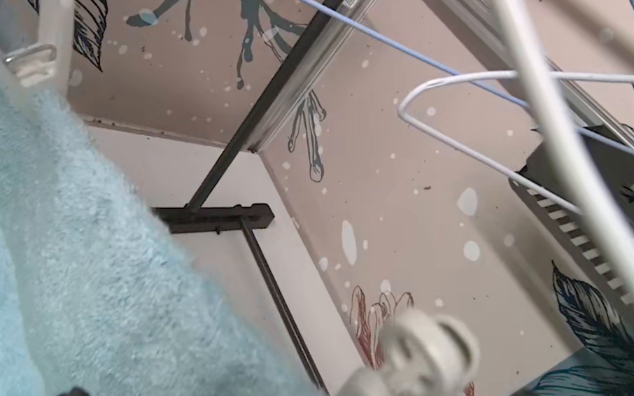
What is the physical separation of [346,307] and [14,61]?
26.17 inches

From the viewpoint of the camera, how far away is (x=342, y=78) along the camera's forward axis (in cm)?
80.2

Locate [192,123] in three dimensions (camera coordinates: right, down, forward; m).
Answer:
(-0.223, -0.127, 0.823)

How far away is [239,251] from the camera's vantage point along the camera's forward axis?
2.175 ft

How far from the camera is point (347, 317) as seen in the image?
2.508ft

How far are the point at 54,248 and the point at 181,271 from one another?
51 millimetres

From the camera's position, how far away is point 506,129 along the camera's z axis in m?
0.627

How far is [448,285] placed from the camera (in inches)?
26.36

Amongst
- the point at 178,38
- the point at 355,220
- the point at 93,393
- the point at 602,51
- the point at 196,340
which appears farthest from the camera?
the point at 355,220

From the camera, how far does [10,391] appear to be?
0.240 m

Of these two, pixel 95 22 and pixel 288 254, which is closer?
pixel 95 22

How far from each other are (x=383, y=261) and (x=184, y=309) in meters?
0.618

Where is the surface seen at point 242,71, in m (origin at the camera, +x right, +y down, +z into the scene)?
(-0.129, -0.205, 0.785)

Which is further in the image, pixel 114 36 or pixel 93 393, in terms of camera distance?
pixel 114 36

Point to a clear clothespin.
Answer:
(36, 52)

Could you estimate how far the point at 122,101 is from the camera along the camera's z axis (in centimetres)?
71.0

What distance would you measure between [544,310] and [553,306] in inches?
0.41

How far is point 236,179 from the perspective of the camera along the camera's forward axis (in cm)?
76.9
